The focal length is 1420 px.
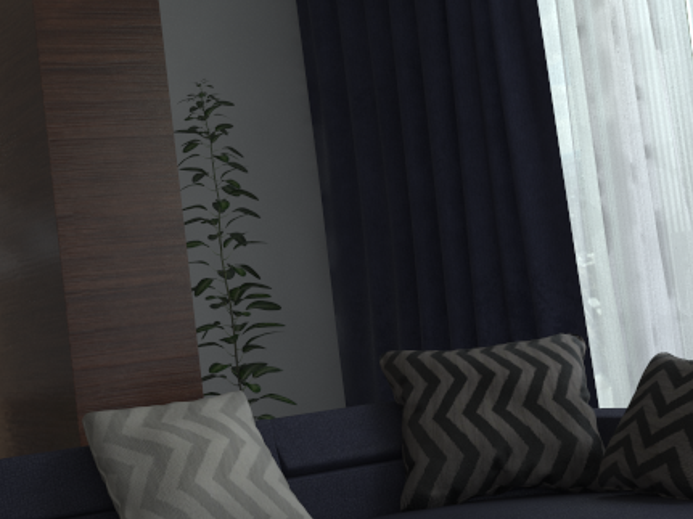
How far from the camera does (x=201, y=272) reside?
5976 millimetres

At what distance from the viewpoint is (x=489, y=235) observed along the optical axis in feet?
17.4

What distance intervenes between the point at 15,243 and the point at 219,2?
171 centimetres

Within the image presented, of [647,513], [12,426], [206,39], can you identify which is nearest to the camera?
[647,513]

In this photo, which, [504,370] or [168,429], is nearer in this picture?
[168,429]

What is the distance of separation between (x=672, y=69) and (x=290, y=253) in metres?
2.16

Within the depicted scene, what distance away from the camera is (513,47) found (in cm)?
512

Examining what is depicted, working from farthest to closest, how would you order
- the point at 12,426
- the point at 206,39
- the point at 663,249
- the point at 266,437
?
the point at 206,39, the point at 12,426, the point at 663,249, the point at 266,437

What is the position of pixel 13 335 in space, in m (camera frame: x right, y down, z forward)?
(-1.20, 0.27, 5.04)

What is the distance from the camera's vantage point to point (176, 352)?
4.75 m

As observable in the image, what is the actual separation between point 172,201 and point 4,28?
86 centimetres

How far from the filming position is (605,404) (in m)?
4.96

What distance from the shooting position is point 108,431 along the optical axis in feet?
11.4

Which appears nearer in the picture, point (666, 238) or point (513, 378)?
point (513, 378)

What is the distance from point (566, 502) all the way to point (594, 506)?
180 mm

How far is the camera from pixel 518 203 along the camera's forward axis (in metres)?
5.11

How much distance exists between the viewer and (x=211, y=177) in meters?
6.04

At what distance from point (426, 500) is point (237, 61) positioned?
2848 millimetres

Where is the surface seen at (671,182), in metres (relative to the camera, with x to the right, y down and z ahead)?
(1.03, -0.25, 4.61)

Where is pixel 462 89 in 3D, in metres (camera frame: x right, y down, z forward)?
(0.43, -0.64, 5.33)

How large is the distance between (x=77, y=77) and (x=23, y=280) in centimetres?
76

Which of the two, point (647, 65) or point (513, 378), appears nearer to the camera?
point (513, 378)

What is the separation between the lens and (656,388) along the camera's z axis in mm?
3687
